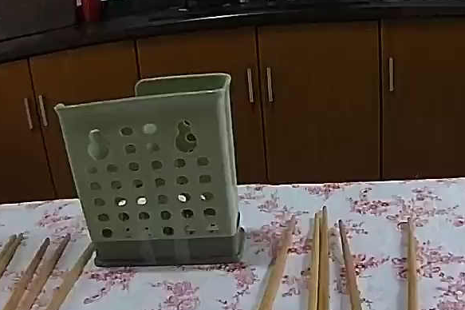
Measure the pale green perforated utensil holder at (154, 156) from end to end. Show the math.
Real size ≈ 15.2 cm
Endpoints: (141, 80), (157, 263)
Apparent size = √((157 − 141)² + (263 − 80)²) = 184 px
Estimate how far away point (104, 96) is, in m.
1.467
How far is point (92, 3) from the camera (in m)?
1.780
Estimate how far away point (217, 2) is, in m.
1.568
